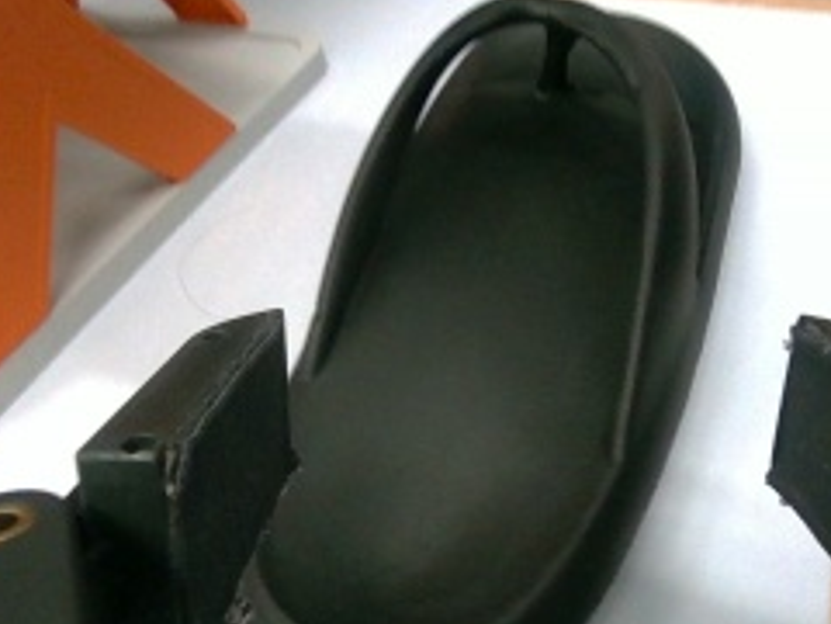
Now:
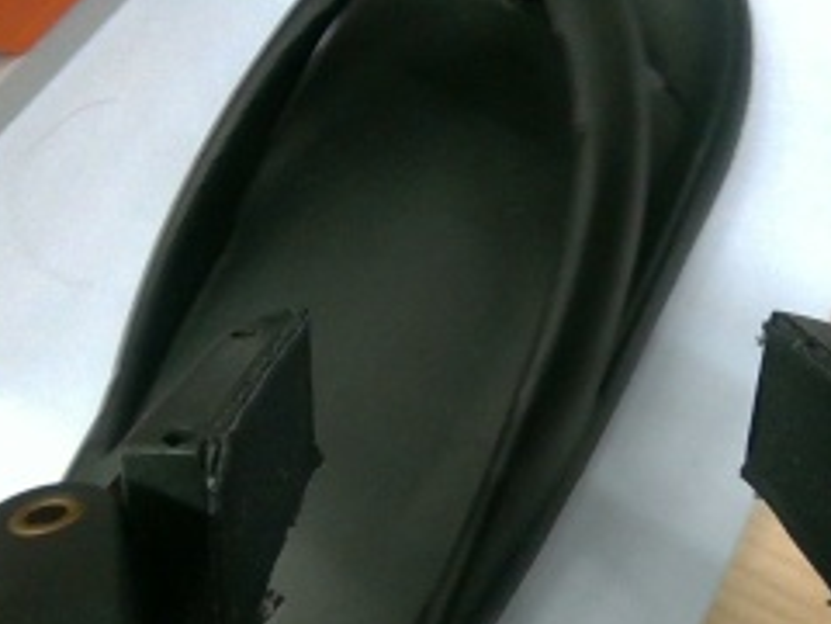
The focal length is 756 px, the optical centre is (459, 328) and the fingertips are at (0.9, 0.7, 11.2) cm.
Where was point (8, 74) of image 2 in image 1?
[175, 194]
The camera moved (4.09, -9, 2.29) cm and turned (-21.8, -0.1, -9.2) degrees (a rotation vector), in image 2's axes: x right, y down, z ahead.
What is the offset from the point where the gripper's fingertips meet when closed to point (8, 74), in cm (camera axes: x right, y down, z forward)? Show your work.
Match in image 1: (175, 194)
Lens distortion: small
With the camera's turn undone = (175, 194) rotated by (21.8, 0.1, 9.2) degrees = (183, -196)
Parallax in y = -196 − 74 = -270 px
Pixels from centre = -196 − 328 = -524 px
Depth = (focal length × move down − pixels from centre × move ahead) / parallax = (756 × (-9) − (-524) × 2.29) / (-270) = (-6804 − (-1199.96)) / (-270) = -5604.04 / (-270) = 20.8 cm
Right of the camera ≈ -12.6 cm
Down from the camera ≈ -7.0 cm
From the fingertips = (right, down, depth) − fingertips = (-12.6, -7.0, 20.8) − (0.9, 0.7, 11.2) = (-13.5, -7.7, 9.6) cm
Between the fingers? no
